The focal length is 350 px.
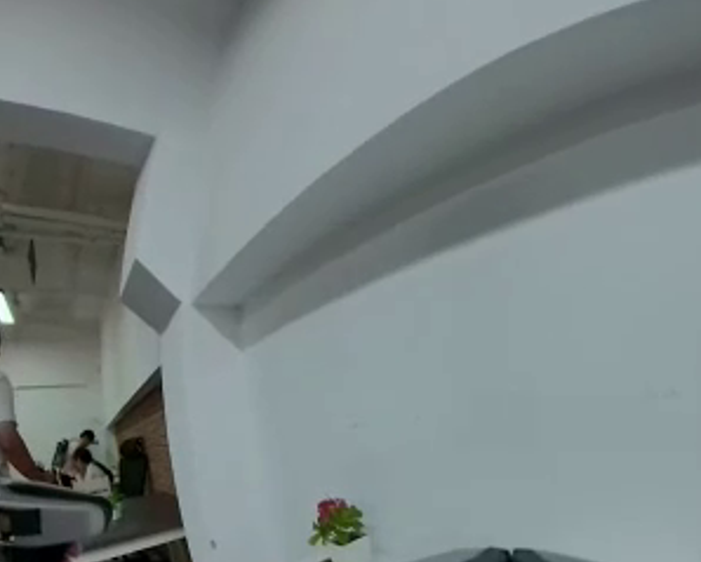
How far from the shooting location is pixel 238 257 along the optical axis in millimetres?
989

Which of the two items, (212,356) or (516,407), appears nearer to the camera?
(516,407)

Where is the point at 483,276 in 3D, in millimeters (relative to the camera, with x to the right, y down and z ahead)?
(214, -14, 571)

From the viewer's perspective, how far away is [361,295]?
2.671ft

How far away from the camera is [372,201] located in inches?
30.98

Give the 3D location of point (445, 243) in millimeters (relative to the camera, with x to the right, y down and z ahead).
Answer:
(167, -73, 650)

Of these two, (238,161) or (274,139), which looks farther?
(238,161)

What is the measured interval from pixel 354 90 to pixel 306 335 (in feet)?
1.878

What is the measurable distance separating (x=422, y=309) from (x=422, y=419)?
0.680ft

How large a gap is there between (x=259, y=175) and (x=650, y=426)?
0.957 m

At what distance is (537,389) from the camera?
45.0 cm

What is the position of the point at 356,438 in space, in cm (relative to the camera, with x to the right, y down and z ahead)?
(-0.4, 33.8, 75.4)

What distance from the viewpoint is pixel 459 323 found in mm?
590

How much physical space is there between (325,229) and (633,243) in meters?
0.664

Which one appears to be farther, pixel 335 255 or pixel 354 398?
pixel 335 255

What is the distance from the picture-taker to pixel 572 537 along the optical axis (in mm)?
349

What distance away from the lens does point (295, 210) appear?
0.807 meters

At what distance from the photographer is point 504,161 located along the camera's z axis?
587 millimetres

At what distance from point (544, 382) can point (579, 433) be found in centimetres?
9.4

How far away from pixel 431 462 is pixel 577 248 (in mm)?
450

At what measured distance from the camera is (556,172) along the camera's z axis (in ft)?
1.651

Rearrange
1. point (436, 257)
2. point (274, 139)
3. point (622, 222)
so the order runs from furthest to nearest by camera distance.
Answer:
1. point (274, 139)
2. point (436, 257)
3. point (622, 222)

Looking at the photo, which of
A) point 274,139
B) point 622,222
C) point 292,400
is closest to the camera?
point 622,222
